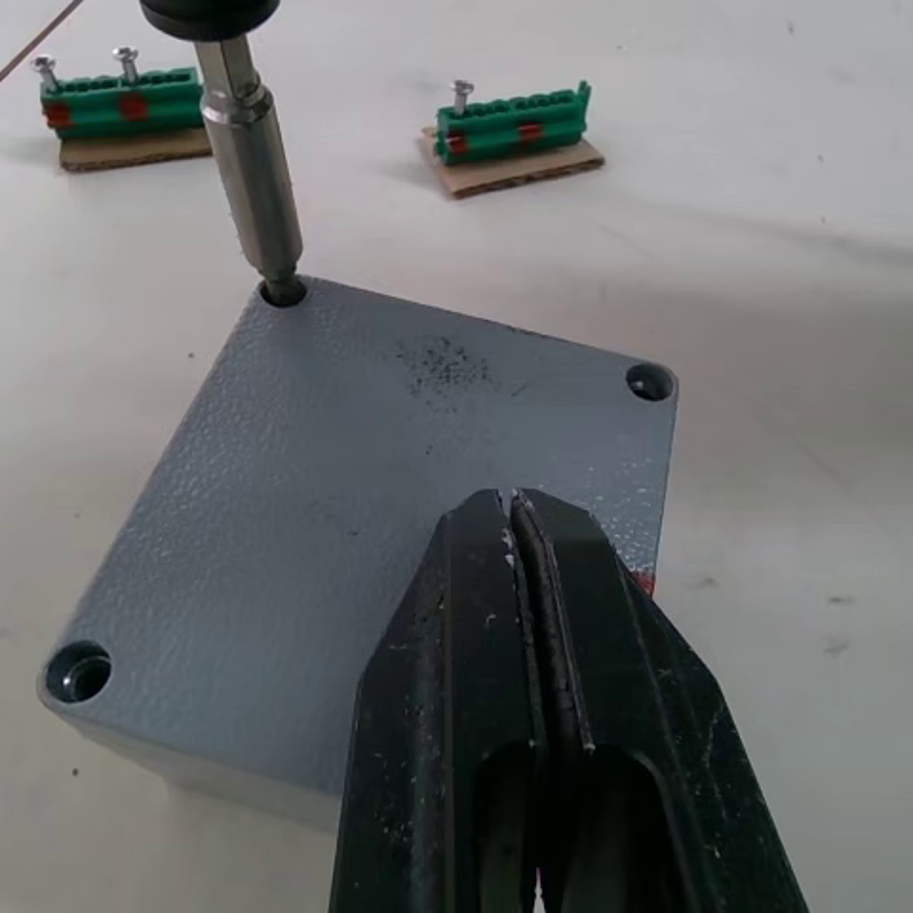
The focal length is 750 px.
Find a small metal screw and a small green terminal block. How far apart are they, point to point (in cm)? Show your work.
Small metal screw: pixel (124, 56), depth ≈ 20.0 cm
Small green terminal block: pixel (501, 128), depth ≈ 21.8 cm
Offset across the image ≈ 10.4 cm
Depth offset = 21.8 − 20.0 = 1.8 cm
Distance = √(offset across the image² + depth offset²) = √(10.4² + 1.8²) = 10.6 cm
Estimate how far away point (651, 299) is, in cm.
20.3
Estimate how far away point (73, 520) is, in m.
0.16
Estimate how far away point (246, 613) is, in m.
0.10
